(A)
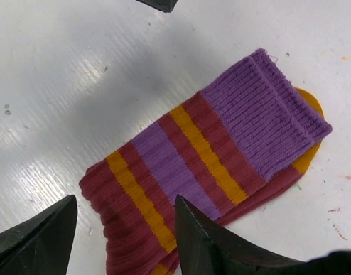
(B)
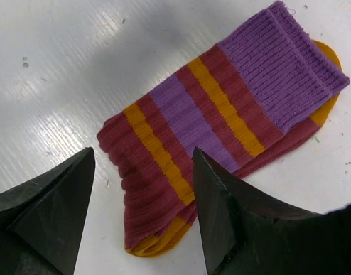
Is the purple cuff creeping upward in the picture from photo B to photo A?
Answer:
no
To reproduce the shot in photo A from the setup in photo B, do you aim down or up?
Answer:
up
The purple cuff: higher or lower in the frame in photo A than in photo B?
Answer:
lower
